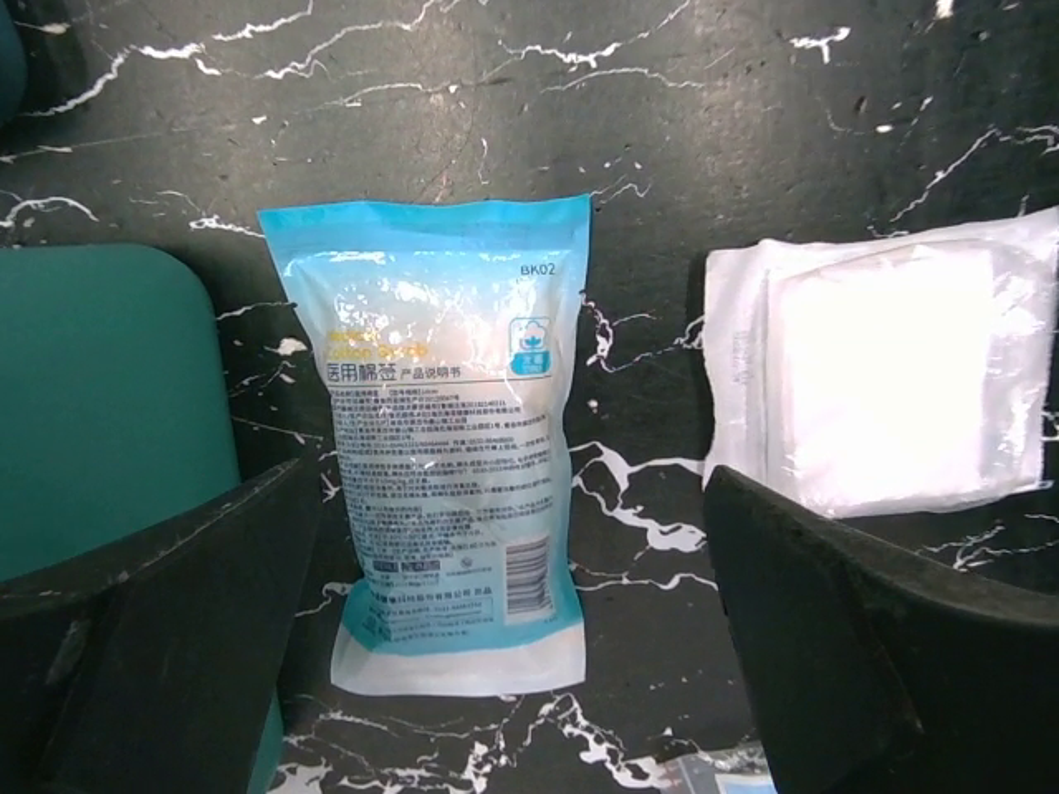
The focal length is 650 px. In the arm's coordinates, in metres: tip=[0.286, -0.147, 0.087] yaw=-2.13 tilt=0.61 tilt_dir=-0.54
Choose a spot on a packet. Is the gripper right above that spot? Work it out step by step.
Packet: pixel (436, 310)
Going straight down, the gripper lands at: (514, 420)
Gap right in the image ≈ -0.023 m
Gap up in the image ≈ 0.033 m
Image right, in the arm's axes = (cos(yaw), sin(yaw)) = (cos(-2.13), sin(-2.13)) = (-0.531, -0.848)
Image up, in the arm's axes = (-sin(yaw), cos(yaw)) = (0.848, -0.531)
Move = gap right × image right + gap up × image up = -0.023 × (-0.531, -0.848) + 0.033 × (0.848, -0.531) = (0.040, 0.002) m
New position = tip + move = (0.286, -0.147) + (0.040, 0.002) = (0.326, -0.145) m
Length of the move = √(0.040² + 0.002²) = 0.040 m
Lined up (within 0.02 m)? 0.040 ≥ 0.02, so no
